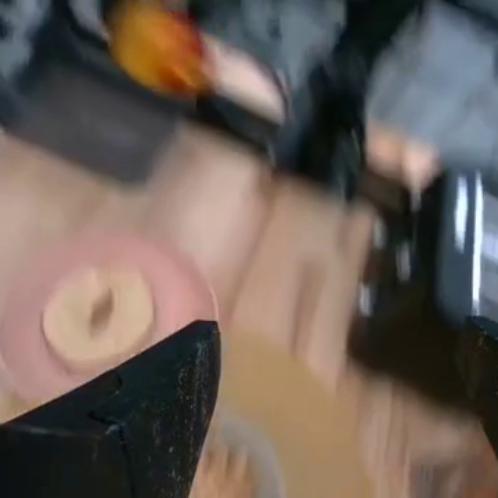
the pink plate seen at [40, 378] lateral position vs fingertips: 244 mm left
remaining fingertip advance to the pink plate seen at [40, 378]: 235 mm
